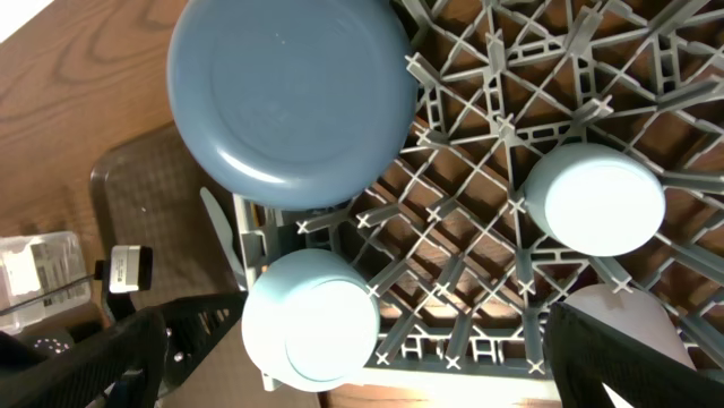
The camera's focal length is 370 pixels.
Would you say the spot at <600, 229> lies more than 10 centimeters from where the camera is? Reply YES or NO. YES
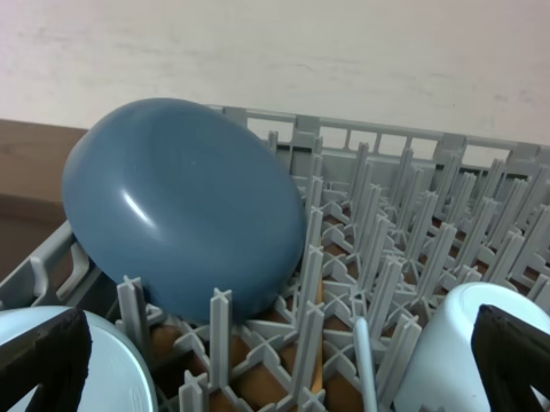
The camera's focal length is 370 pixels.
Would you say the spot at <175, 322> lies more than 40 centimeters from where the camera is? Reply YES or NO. NO
